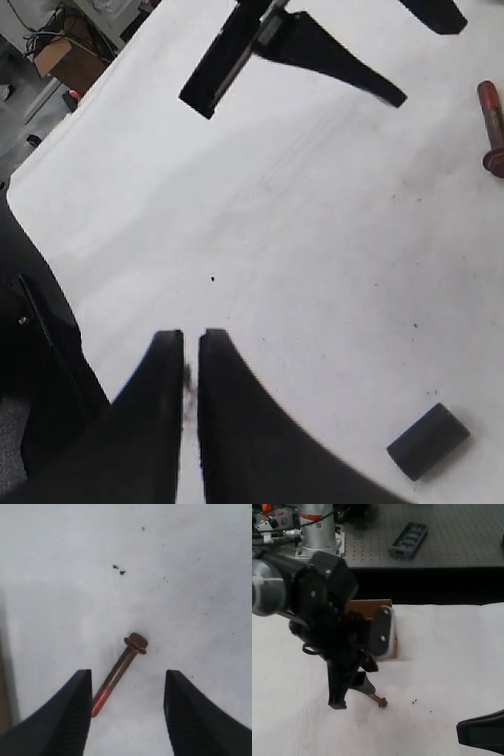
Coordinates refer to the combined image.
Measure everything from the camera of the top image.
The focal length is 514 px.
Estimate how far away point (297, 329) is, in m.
0.319
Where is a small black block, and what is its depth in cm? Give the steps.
Location: (428, 442)
Endpoints: (399, 466), (456, 418)
Span in pixels = √((456 - 399)² + (466 - 418)²) = 75 px
Real span ≈ 3.4 cm
Distance = focal length × real span / span in pixels = 514 × 3.4 / 75 = 23.3 cm
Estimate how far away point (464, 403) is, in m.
0.245
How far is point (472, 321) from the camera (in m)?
0.261
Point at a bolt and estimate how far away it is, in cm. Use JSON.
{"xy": [496, 129], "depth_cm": 29.4}
